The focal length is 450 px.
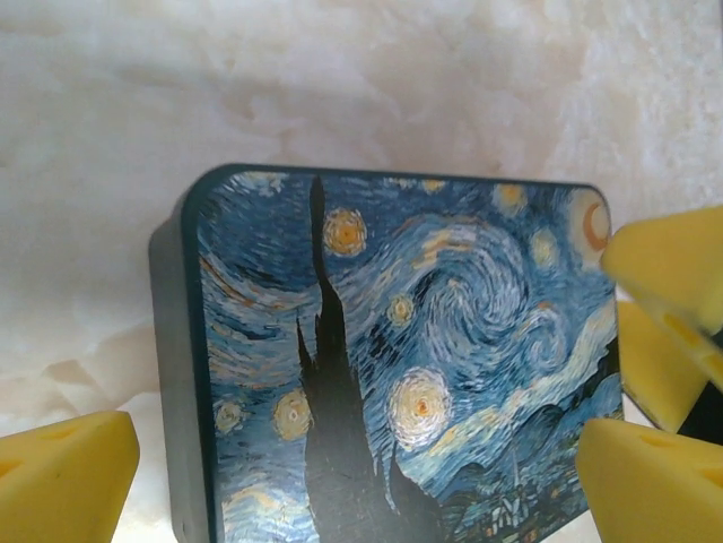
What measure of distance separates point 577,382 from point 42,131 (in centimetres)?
21.0

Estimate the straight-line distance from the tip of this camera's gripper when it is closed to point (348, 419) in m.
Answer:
0.022

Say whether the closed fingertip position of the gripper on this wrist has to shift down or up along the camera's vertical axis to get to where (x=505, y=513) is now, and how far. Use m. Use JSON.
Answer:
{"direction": "down", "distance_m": 0.044}

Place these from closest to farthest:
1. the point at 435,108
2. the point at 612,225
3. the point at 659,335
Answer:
the point at 659,335
the point at 435,108
the point at 612,225

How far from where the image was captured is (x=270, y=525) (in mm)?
103

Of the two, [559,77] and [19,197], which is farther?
[559,77]

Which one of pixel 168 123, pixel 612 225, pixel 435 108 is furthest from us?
pixel 612 225

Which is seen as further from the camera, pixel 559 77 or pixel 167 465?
pixel 559 77

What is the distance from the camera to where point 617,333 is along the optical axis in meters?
0.188

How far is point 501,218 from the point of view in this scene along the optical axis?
0.492 ft

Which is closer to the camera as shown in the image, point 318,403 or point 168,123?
point 318,403

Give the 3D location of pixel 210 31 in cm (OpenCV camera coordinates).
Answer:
(-5.7, -9.7, 17.5)

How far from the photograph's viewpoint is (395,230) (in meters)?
0.126

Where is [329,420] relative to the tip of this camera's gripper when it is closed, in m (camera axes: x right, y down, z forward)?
(-0.007, 0.002, 0.018)

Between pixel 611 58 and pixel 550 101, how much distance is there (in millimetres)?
97

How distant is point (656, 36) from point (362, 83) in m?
0.334

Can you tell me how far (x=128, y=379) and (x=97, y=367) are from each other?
0.011 meters

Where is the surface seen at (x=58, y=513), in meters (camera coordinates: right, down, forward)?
(-0.048, 0.039, 0.071)

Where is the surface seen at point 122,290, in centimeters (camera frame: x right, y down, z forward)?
(-8.1, 0.5, 15.5)

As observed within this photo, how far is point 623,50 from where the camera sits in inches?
13.85

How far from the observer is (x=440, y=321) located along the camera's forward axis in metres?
0.134

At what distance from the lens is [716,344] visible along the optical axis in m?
0.093

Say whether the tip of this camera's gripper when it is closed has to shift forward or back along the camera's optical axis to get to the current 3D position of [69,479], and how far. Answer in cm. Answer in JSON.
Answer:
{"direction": "back", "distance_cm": 2.0}

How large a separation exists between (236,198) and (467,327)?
3.17 inches

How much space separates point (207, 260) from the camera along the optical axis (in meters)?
0.097

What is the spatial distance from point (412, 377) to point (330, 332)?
0.031m

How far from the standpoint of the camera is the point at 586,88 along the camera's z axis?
321 mm
